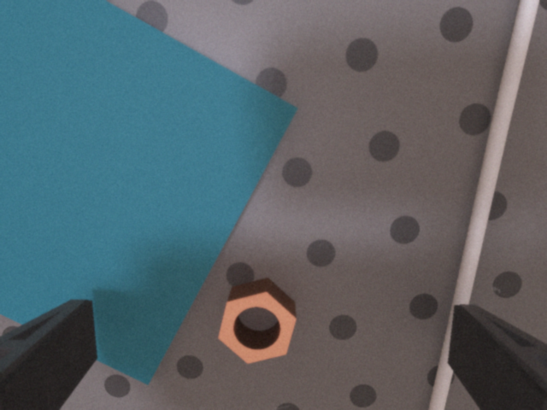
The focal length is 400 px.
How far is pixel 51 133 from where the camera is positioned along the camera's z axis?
10.7 cm

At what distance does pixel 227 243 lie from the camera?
115mm

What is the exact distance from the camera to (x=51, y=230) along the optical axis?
11.2 cm

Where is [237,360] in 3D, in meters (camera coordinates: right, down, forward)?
(-0.011, 0.048, 0.123)

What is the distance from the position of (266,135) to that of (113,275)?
5.9cm

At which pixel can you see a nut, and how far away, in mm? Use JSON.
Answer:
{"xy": [255, 339], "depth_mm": 116}

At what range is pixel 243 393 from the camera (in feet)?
0.413

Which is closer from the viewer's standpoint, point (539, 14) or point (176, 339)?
point (539, 14)

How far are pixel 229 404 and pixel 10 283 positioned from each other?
0.075 meters

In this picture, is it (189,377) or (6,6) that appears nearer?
(6,6)

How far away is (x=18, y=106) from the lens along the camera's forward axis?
105mm

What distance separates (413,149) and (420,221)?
0.80 inches

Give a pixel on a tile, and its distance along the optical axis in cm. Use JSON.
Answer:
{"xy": [120, 170], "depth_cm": 10.8}

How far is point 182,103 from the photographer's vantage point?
104 mm

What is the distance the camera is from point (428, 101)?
0.345 ft

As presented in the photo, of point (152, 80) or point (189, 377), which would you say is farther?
point (189, 377)

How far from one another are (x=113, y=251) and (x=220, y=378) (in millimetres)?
51

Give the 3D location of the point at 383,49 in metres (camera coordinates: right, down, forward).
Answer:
(0.028, -0.040, 0.103)

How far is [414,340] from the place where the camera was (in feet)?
0.395
